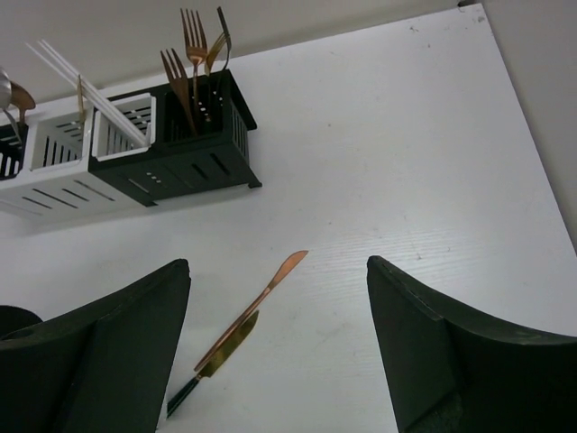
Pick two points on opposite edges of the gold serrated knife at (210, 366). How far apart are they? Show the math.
Real size ≈ 16.5 cm
Opposite edges: (167, 413), (257, 316)
Size in the image = √((257 - 167)² + (413 - 316)²) = 132 px
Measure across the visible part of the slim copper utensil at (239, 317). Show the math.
Real size ≈ 20.1 cm
Opposite edges: (197, 364), (301, 251)
Size in the image = √((301 - 197)² + (364 - 251)²) = 154 px
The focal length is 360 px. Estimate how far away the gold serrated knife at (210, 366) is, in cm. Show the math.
Distance from the camera = focal length × real size / size in the image = 360 × 16.5 / 132 = 45.0 cm
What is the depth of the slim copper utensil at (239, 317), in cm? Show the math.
Distance from the camera = focal length × real size / size in the image = 360 × 20.1 / 154 = 47.0 cm
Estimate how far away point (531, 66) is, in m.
0.463
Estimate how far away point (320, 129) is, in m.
0.536
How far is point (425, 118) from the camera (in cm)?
51.0
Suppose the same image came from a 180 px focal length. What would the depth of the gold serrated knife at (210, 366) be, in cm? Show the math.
Distance from the camera = focal length × real size / size in the image = 180 × 16.5 / 132 = 22.5 cm
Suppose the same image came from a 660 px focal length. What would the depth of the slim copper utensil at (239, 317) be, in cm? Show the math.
Distance from the camera = focal length × real size / size in the image = 660 × 20.1 / 154 = 86.1 cm
